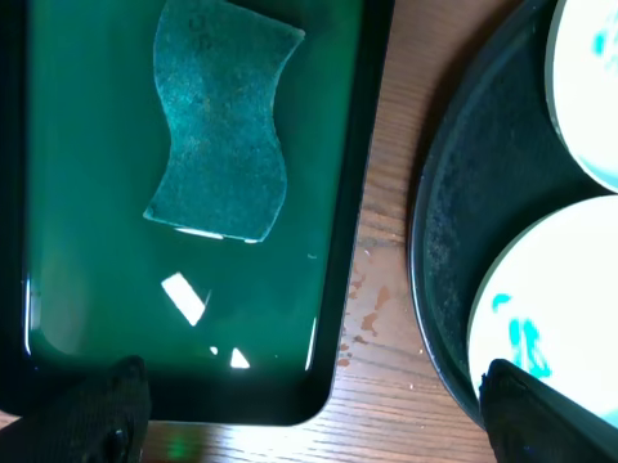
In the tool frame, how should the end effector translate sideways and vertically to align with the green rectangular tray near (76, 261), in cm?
left by 13.9 centimetres and down by 5.0 centimetres
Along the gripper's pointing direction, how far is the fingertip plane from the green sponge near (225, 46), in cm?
15.9 centimetres
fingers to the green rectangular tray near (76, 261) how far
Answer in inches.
8.0 inches
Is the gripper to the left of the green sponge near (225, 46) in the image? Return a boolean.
false
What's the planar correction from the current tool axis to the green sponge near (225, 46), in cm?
left by 4.5 centimetres and up by 6.4 centimetres
